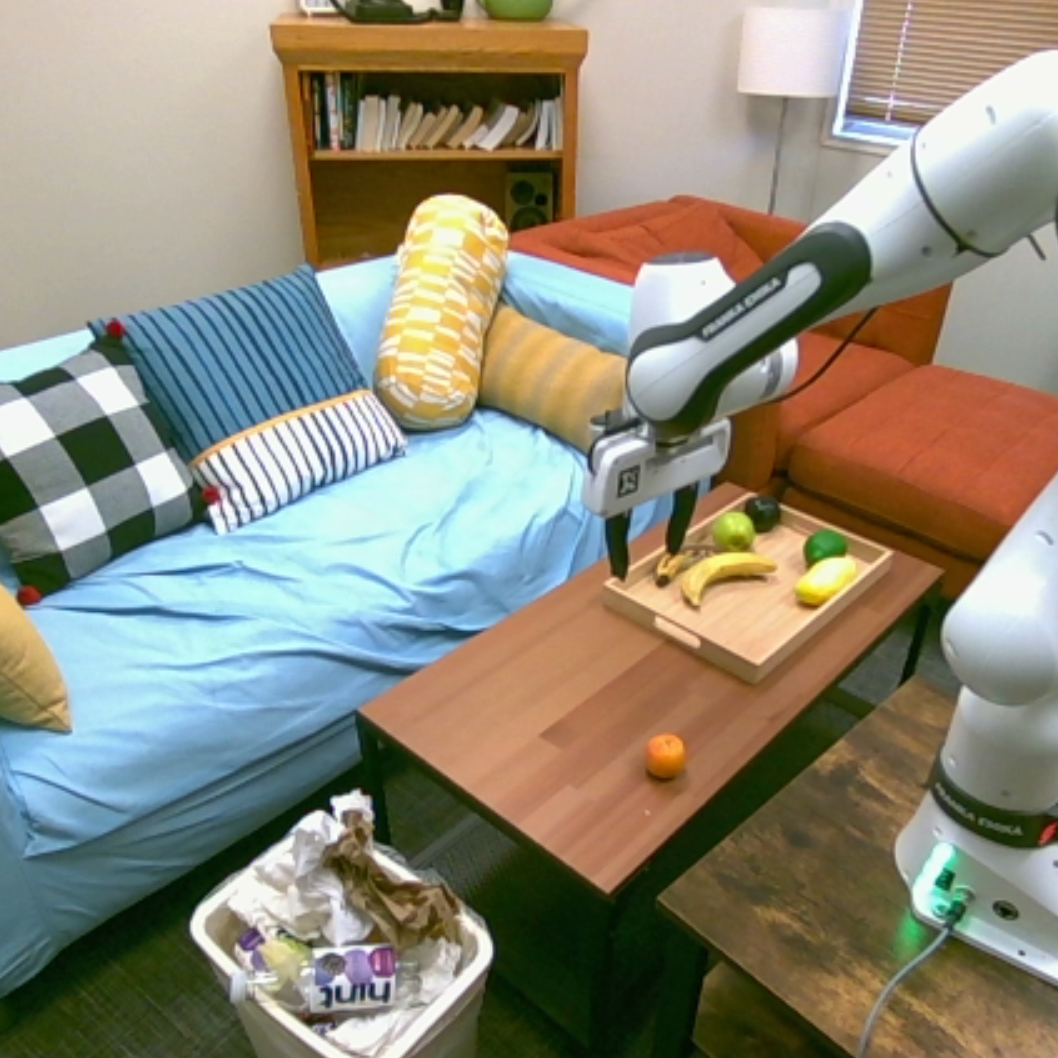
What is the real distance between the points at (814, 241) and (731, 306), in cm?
8.4
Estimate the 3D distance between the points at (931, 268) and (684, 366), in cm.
20.9
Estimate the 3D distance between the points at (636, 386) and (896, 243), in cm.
24.8
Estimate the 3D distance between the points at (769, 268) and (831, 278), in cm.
5.3
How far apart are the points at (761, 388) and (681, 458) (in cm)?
17.5
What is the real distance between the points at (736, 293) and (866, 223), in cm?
11.2
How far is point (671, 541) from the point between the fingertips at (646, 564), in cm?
4.4
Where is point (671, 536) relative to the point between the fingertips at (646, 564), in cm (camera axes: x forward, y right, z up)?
1.2, 3.1, 3.3
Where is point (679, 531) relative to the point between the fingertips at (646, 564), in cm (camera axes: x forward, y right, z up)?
-0.1, 3.8, 3.8
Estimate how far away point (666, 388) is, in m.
0.87
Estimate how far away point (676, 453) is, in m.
1.08
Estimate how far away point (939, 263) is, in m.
0.75
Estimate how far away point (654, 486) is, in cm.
107.4
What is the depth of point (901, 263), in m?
0.75
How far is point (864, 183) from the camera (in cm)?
75.7
